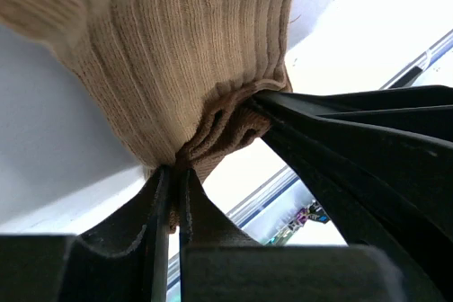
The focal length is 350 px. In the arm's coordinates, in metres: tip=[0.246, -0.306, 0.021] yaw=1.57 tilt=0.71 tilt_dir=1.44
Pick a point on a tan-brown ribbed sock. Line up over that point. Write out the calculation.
Tan-brown ribbed sock: at (162, 7)
Going straight down, the gripper lands at: (159, 152)
Error right in the image ≈ 0.002 m
Error up in the image ≈ 0.078 m
Image right, in the arm's axes = (cos(yaw), sin(yaw)) = (cos(1.57), sin(1.57)) = (0.001, 1.000)
Image up, in the arm's axes = (-sin(yaw), cos(yaw)) = (-1.000, 0.001)
Move = error right * image right + error up * image up = 0.002 * (0.001, 1.000) + 0.078 * (-1.000, 0.001) = (-0.078, 0.002) m
New position = tip + move = (0.246, -0.306) + (-0.078, 0.002) = (0.168, -0.304) m
Distance to move = sqrt((-0.078)^2 + 0.002^2) = 0.078 m
Lined up before moving (within 0.02 m)? 0.078 >= 0.02, so no
